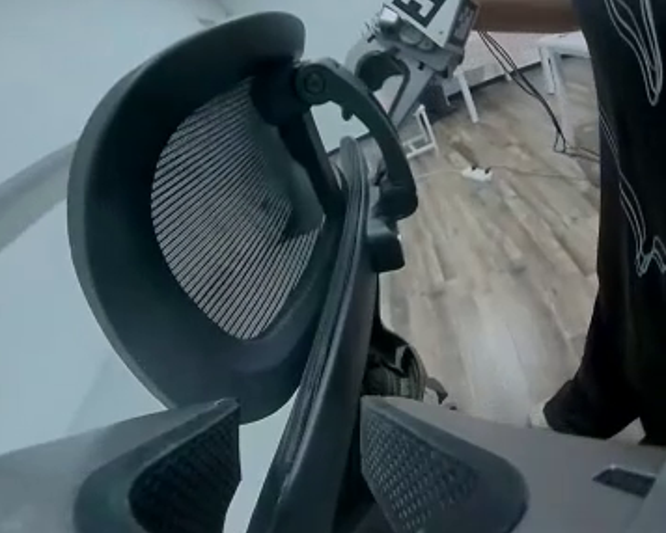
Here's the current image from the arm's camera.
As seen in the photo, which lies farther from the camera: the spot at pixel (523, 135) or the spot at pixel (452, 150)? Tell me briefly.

I'd go with the spot at pixel (452, 150).

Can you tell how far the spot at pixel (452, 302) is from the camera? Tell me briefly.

I'd say 4.3 feet.

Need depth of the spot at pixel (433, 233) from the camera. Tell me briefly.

It's about 5.7 feet away.

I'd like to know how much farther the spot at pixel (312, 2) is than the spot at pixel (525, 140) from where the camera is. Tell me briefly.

About 2.0 feet.

